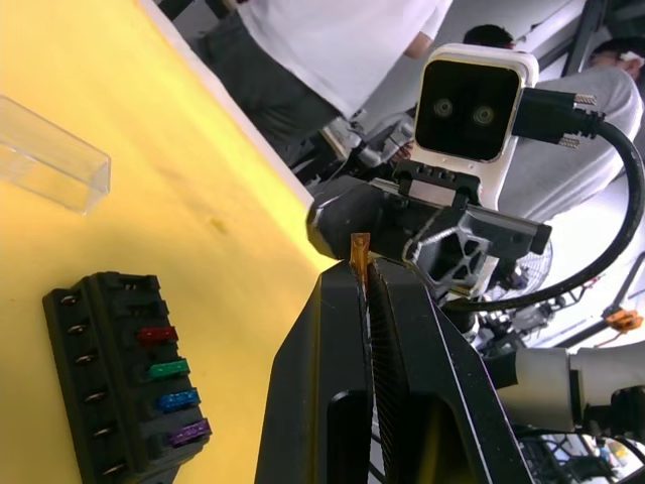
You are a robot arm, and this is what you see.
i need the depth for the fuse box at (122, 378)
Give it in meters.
The fuse box at (122, 378) sits about 0.164 meters away.
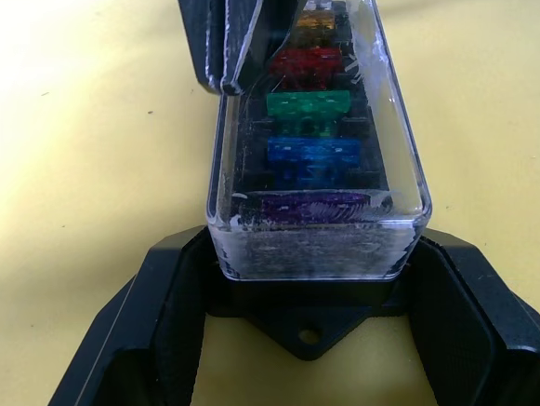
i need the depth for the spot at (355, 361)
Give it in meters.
The spot at (355, 361) sits about 0.087 meters away.
